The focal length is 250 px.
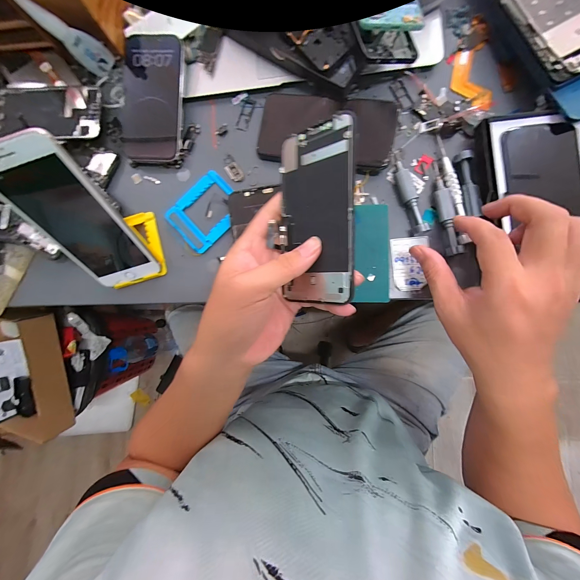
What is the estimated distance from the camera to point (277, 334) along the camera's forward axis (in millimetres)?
233

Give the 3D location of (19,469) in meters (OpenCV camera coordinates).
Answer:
(-1.113, 0.738, 1.041)

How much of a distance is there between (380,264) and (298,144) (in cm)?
14.4

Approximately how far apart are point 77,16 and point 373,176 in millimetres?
378

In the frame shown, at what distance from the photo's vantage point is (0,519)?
1.089 meters

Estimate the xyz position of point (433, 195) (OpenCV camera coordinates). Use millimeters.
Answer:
(161, -106, 283)

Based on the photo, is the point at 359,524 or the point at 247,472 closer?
the point at 359,524

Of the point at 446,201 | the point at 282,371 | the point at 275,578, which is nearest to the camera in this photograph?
the point at 275,578

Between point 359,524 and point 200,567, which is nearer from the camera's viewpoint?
point 200,567

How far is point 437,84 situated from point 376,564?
0.456 meters

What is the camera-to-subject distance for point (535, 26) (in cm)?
25.4

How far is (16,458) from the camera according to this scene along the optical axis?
3.364 ft

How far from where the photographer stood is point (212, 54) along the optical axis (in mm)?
309

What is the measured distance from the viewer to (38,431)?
594 millimetres

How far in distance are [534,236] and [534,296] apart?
0.047 m

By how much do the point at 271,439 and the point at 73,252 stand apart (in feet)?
0.971

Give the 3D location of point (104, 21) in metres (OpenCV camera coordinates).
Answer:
(-0.216, -0.313, 0.295)

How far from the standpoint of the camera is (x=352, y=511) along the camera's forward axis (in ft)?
0.682

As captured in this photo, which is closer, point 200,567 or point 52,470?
point 200,567

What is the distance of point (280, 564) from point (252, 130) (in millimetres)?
409

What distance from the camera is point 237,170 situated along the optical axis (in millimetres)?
310

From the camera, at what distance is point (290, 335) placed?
1011mm

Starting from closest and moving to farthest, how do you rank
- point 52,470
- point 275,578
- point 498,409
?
point 275,578 → point 498,409 → point 52,470
